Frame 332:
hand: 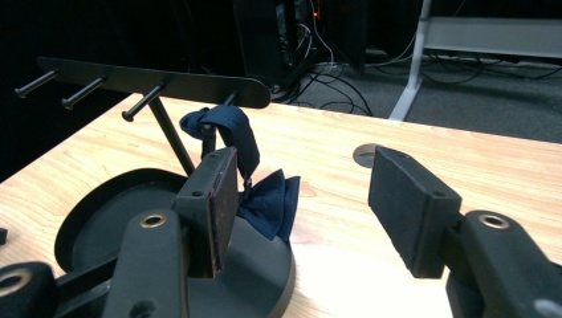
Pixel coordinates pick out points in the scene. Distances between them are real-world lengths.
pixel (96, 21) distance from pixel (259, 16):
0.72 m
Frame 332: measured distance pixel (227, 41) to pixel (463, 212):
1.38 m
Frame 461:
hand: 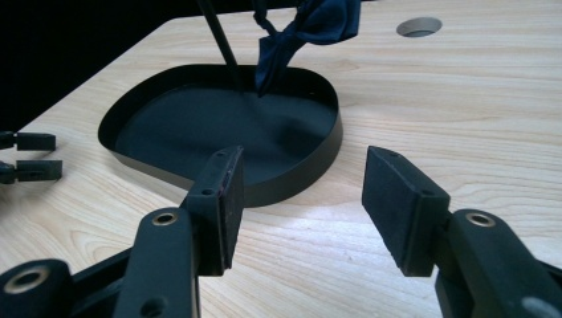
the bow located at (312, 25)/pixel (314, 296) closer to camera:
Pixel (314, 296)
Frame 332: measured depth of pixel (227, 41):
1.43 m
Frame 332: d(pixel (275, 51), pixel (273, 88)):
0.24 m
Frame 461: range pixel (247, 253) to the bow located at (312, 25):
0.17 m
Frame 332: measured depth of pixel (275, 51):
1.58 m
